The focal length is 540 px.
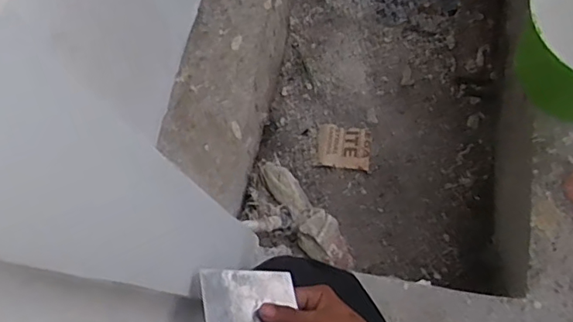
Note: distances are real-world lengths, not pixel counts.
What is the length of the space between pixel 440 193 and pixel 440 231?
0.243 ft

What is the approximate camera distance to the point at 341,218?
40.09 inches

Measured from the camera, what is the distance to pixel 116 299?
38.7 centimetres

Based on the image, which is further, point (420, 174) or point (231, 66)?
point (420, 174)

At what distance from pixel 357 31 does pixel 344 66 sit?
0.295 feet

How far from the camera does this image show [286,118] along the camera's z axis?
1.079 meters

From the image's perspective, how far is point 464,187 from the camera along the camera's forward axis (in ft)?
3.353

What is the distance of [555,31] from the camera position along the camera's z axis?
78.3 cm

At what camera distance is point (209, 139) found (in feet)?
2.914

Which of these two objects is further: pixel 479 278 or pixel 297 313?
pixel 479 278

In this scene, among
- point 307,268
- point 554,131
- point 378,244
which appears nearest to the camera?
point 307,268

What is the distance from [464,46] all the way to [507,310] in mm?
602

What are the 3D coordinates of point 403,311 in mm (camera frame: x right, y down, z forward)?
(157, 202, 726)

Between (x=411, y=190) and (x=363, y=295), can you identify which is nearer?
(x=363, y=295)

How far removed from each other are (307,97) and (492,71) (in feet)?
1.244

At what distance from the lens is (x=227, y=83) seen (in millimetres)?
909

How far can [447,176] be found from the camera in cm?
103.8

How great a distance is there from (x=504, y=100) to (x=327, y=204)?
1.318 ft

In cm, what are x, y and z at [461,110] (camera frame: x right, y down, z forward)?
(36.3, -10.5, 108.5)

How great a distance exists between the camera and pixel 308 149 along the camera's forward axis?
1.059m

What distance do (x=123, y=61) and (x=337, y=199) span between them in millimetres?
493

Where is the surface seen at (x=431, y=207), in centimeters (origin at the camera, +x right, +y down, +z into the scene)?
(27.6, 8.8, 100.9)

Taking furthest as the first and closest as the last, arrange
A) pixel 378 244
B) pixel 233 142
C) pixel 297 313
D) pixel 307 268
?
pixel 378 244 → pixel 233 142 → pixel 307 268 → pixel 297 313
